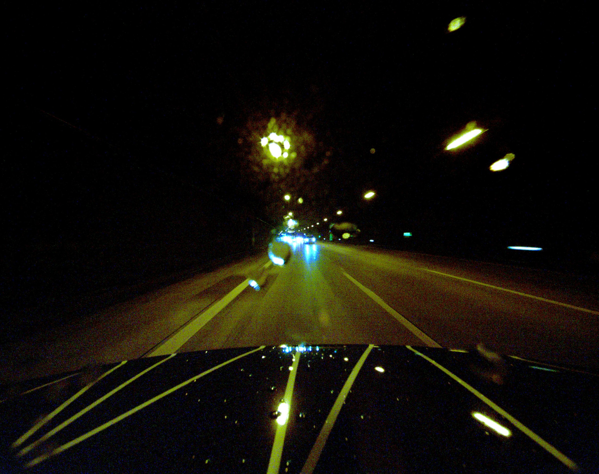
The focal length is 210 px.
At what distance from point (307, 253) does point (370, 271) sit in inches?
446

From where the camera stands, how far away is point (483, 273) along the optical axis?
26.6 feet

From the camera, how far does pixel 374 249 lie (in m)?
22.1

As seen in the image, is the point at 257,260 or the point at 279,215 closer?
the point at 257,260

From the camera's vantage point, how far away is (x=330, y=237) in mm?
61618

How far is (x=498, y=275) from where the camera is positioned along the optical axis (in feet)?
25.5

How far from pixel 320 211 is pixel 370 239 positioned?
27.5ft

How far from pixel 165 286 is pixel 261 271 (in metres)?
4.26

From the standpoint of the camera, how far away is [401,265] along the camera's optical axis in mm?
10648

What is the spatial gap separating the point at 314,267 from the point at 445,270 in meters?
5.90

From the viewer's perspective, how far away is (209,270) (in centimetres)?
1090

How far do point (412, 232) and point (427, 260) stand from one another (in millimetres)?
7977

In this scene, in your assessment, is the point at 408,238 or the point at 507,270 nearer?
the point at 507,270

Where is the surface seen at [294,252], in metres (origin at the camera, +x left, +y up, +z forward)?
(0.72, -1.37, 22.53)

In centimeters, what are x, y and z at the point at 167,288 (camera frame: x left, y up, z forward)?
(460, -171, 726)

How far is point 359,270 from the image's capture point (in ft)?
31.8

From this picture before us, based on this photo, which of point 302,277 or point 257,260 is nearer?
point 302,277

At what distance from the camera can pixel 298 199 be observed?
78.2ft

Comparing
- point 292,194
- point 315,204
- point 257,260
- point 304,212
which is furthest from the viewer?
point 304,212

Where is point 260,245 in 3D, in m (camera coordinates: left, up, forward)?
(5.95, -0.92, 30.95)

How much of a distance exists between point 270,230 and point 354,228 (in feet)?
57.6

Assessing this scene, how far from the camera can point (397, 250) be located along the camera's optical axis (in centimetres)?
2006

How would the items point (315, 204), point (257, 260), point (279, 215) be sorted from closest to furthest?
point (257, 260)
point (315, 204)
point (279, 215)
